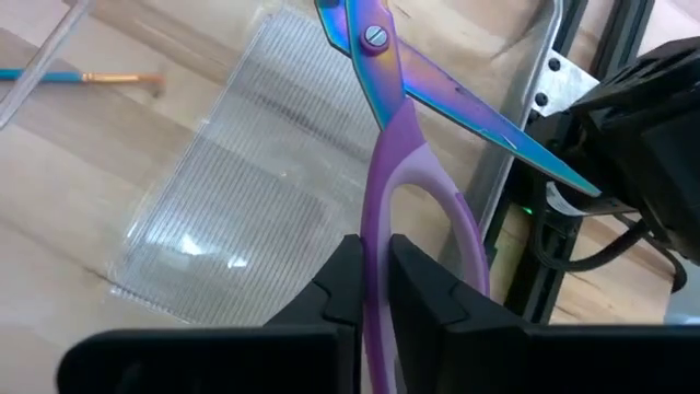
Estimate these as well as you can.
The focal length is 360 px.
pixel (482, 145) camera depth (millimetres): 257
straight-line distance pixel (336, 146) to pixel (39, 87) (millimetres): 171
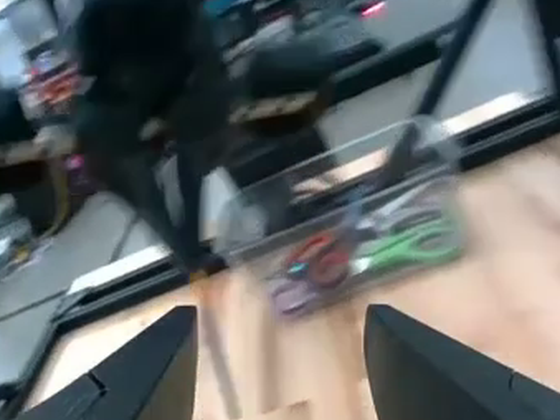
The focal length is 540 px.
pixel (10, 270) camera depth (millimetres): 4244
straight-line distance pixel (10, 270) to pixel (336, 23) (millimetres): 3816
